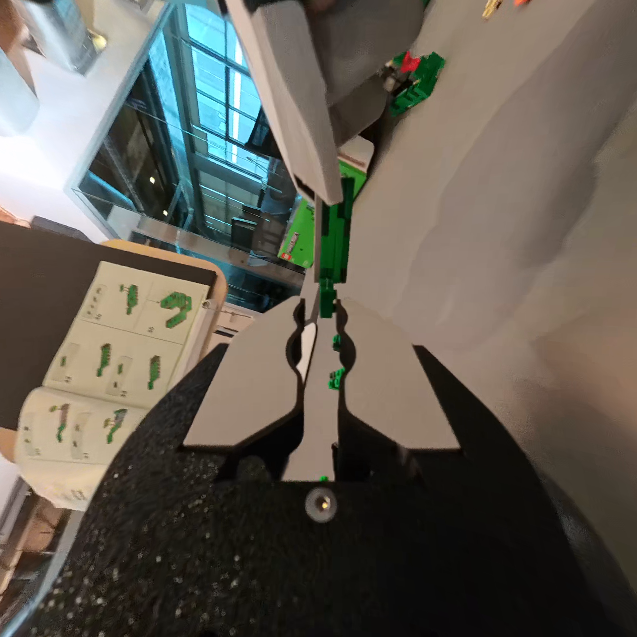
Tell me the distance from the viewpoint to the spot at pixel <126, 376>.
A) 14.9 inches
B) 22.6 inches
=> A) 14.9 inches
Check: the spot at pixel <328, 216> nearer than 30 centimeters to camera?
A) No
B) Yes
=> B) Yes
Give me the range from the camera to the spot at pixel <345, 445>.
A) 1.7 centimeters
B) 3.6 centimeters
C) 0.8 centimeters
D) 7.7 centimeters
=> D) 7.7 centimeters
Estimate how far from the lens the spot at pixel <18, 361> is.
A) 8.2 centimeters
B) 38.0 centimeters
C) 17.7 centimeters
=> B) 38.0 centimeters
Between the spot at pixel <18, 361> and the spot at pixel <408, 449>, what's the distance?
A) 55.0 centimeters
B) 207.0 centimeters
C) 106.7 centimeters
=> A) 55.0 centimeters
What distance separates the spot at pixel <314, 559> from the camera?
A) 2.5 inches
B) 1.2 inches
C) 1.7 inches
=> C) 1.7 inches
